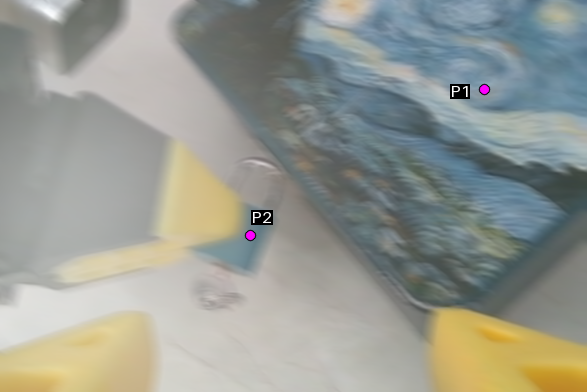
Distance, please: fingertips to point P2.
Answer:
102 millimeters
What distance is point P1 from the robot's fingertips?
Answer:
112 millimeters
